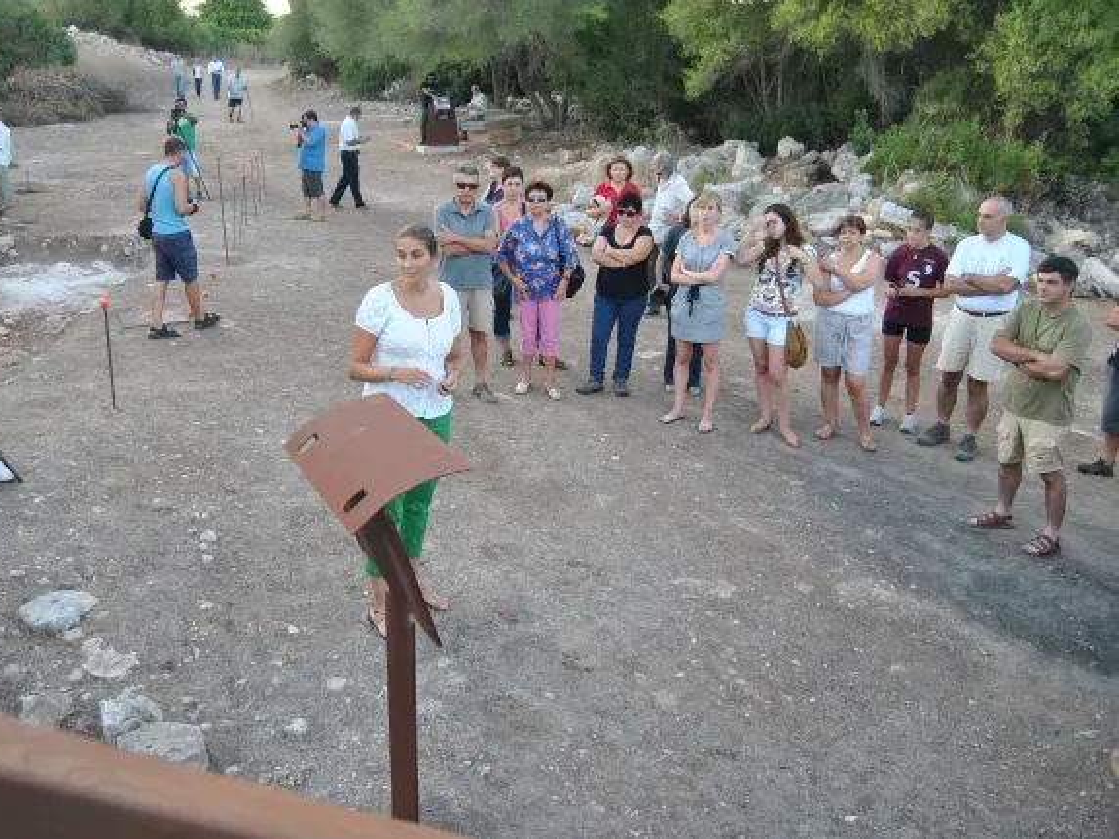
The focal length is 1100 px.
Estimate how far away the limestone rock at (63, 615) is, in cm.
512.1
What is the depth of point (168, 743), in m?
4.113
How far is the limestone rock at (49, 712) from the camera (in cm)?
434.4
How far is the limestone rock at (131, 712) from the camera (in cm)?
430.1
